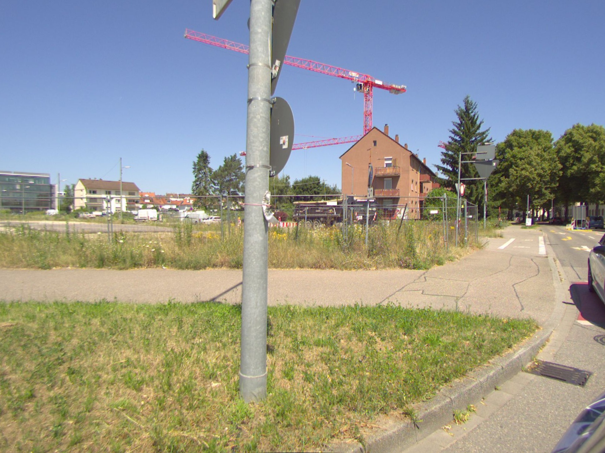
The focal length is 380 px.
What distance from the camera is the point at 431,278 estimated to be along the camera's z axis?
28.8 feet

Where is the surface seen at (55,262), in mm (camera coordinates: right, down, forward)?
(-6612, 922, 9972)

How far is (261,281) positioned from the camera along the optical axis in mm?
8149

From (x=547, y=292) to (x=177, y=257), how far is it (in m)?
8.55

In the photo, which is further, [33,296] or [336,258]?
[336,258]

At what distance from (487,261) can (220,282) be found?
816 centimetres

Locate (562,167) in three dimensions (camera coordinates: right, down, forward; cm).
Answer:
(4126, -898, 6019)

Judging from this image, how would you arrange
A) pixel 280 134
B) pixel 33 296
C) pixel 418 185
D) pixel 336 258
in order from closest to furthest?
pixel 280 134 → pixel 33 296 → pixel 336 258 → pixel 418 185

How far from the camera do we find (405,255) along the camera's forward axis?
10327 mm

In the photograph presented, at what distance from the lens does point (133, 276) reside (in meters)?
8.72

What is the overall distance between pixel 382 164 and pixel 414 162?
14.0 ft

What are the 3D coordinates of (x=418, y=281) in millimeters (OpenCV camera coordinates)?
(2584, 1190, 8443)

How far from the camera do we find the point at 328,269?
31.8 feet

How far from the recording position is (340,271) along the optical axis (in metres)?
9.47

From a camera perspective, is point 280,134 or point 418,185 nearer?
point 280,134

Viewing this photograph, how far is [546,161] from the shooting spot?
60994 mm

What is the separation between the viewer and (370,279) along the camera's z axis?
8505 millimetres

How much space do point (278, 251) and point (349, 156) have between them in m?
44.0

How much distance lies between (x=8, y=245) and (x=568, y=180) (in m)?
89.3

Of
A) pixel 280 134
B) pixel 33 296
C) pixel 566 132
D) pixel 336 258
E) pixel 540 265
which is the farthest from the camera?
pixel 566 132

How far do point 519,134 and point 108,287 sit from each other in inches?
3193

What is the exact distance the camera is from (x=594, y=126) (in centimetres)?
6461

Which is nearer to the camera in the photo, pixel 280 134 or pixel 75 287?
pixel 280 134
